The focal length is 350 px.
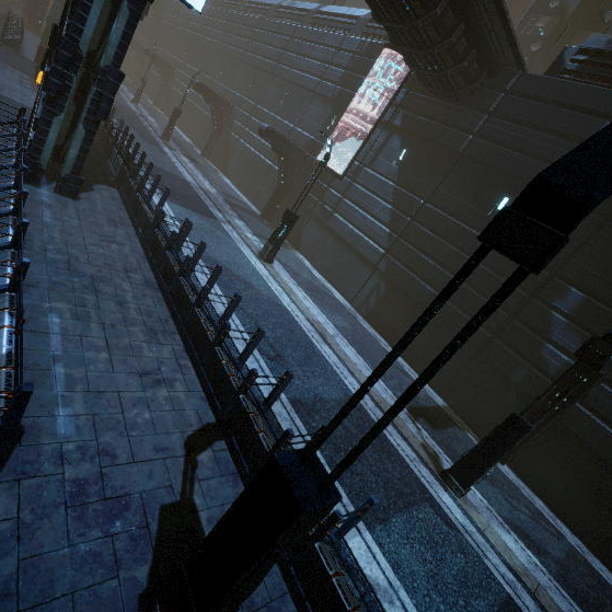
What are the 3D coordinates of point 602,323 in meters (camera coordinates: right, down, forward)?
(9.19, 0.53, 11.26)

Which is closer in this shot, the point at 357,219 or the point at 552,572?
the point at 552,572

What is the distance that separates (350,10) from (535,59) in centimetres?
1329

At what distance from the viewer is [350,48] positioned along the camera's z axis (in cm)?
2079

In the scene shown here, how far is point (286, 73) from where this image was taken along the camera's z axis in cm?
2478

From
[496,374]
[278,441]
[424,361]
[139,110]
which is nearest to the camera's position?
[278,441]

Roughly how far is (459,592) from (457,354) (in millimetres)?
9051

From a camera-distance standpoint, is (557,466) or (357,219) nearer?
(557,466)

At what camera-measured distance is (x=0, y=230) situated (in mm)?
5843

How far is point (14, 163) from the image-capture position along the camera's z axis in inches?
299

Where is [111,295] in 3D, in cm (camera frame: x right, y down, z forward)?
(-415, -24, 727)

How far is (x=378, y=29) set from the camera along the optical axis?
20488 mm

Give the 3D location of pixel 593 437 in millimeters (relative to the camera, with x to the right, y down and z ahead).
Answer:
(8630, 3938, 10975)

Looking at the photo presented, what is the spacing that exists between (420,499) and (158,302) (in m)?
7.36

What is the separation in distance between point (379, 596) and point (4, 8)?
223ft

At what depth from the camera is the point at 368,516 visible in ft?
21.3

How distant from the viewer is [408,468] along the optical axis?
28.3 feet

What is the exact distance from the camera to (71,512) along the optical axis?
12.6 feet

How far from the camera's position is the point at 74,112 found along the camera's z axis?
1052 centimetres

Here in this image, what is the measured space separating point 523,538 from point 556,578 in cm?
88

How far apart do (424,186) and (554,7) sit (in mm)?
20526

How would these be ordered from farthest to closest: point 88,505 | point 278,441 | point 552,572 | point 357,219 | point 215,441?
point 357,219
point 552,572
point 215,441
point 278,441
point 88,505

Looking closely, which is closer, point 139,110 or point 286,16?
point 286,16
